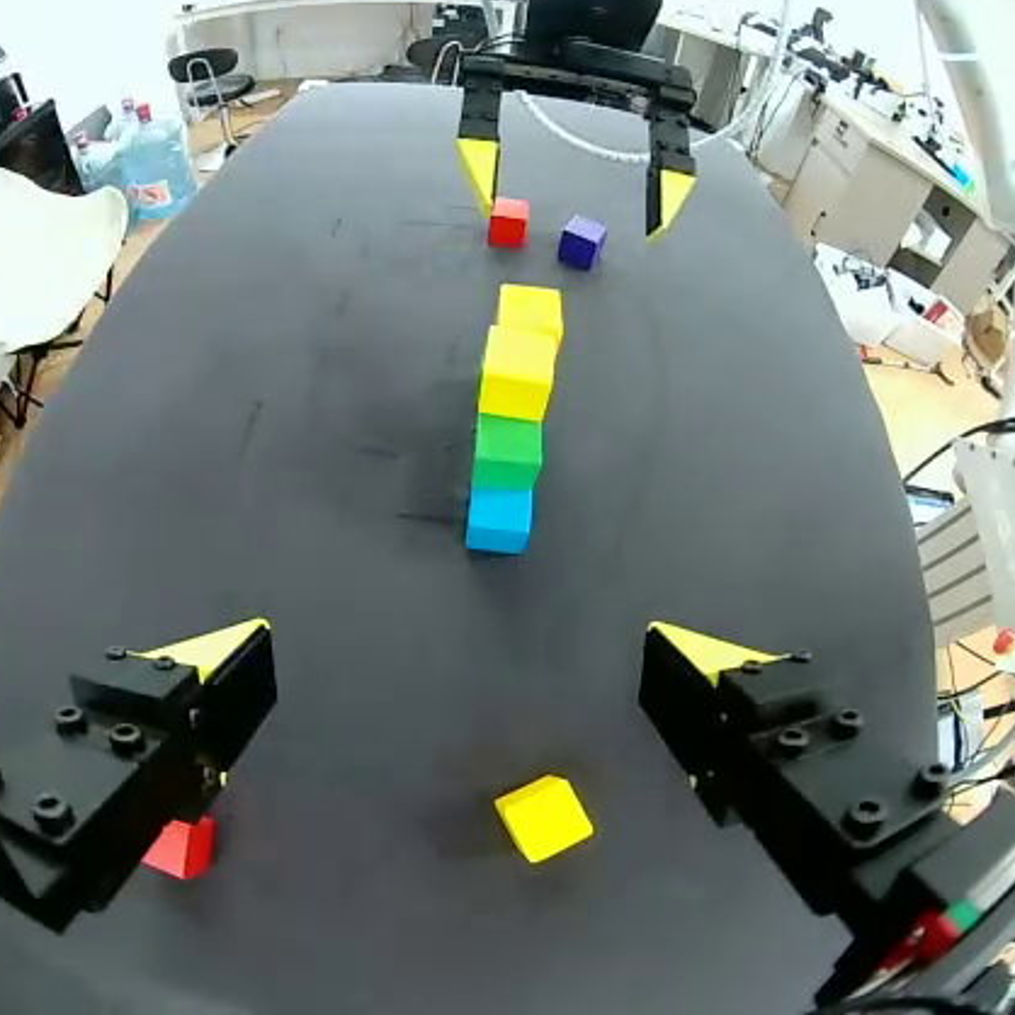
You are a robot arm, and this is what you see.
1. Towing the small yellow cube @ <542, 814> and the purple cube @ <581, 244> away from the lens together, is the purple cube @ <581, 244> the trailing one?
no
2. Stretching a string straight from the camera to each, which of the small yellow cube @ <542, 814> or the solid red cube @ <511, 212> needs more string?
the solid red cube
